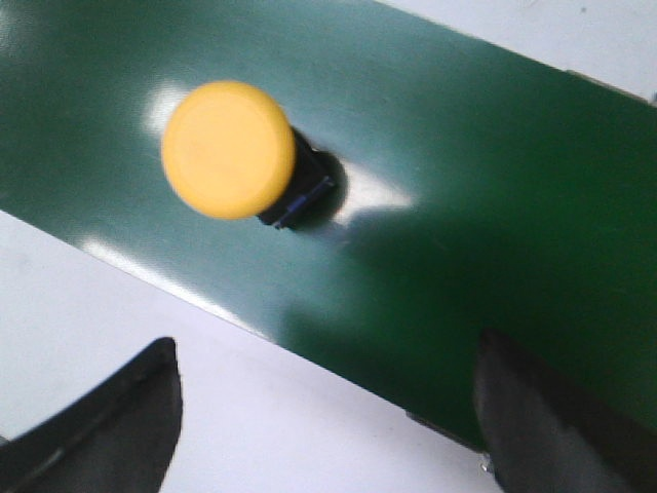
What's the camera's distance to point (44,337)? About 30.5 centimeters
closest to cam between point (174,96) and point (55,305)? Point (174,96)
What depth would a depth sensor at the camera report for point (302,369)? About 28.5 centimeters
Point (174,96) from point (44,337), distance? About 18.0 centimeters
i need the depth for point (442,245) About 20.7 centimeters
